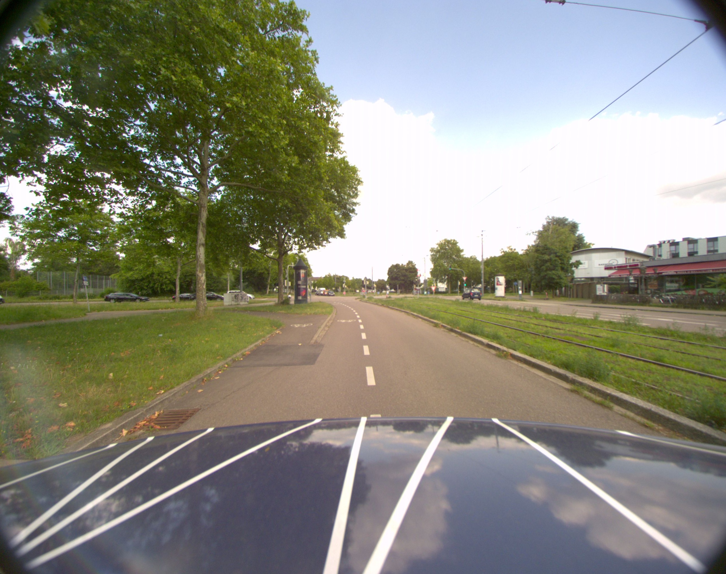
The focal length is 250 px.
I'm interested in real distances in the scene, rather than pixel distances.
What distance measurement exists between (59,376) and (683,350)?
1387cm

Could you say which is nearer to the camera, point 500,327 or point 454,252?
point 500,327

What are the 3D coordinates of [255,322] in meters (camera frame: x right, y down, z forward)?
(-4.80, 1.43, 11.25)

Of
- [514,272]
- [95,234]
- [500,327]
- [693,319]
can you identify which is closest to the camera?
[500,327]

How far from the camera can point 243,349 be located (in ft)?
22.0

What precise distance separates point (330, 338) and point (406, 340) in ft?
8.49

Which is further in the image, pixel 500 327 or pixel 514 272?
pixel 514 272

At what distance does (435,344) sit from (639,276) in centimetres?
3013

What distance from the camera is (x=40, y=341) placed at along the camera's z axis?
762 centimetres

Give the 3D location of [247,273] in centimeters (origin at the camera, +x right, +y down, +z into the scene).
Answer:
(-3224, -443, 7049)

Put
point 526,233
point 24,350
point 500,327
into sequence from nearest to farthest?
point 24,350 < point 500,327 < point 526,233

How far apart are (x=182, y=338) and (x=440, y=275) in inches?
3061

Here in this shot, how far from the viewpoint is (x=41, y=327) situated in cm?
1019

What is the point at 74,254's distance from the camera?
88.9 ft

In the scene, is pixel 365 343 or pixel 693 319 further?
pixel 693 319

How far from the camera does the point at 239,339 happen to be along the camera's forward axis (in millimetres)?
7857

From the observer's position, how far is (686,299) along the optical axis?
62.0 ft

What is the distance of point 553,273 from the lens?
34.2 m

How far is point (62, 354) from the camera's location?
18.7 feet

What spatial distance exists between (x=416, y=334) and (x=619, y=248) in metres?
61.2

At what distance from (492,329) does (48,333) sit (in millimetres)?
16785

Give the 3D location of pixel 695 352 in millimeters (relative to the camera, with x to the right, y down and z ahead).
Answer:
(8529, 1602, 6571)

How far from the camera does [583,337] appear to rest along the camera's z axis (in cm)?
835
